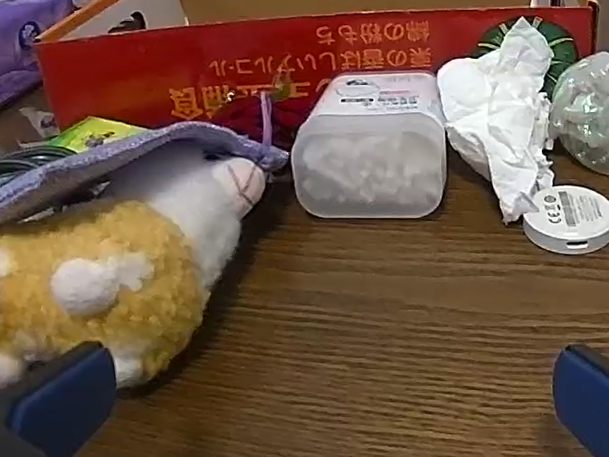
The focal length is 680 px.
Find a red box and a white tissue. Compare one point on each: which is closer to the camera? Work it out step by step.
Red box: pixel (195, 33), depth ≈ 35.4 cm
White tissue: pixel (497, 107), depth ≈ 29.1 cm
Compare the depths: 29.1 < 35.4
Closer to the camera: white tissue
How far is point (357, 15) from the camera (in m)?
0.34
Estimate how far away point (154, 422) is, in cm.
21.2
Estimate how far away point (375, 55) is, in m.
0.35
